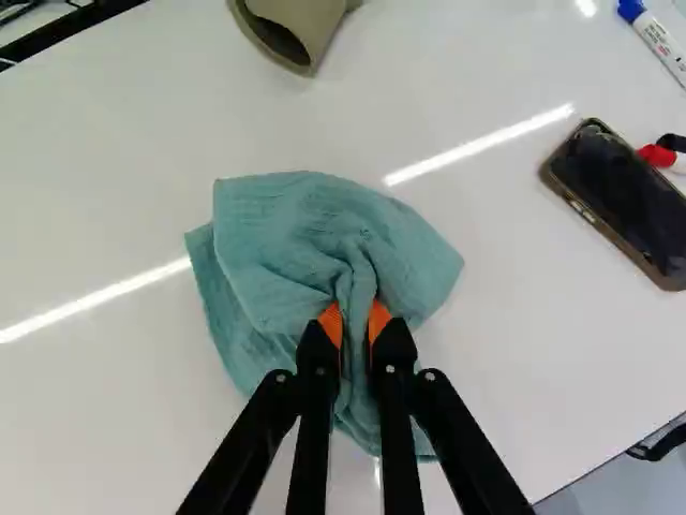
### Is pixel (x=342, y=212) nearer to the camera than pixel (x=407, y=429), or the other way round?
pixel (x=407, y=429)

### Depth estimate for pixel (x=604, y=367), please. Use centimetres.
21

### Estimate the distance from the camera to pixel (x=449, y=61). Use centimetres.
25

### Say how far pixel (x=407, y=429) is from pixel (x=449, y=61). Use centimetres.
32

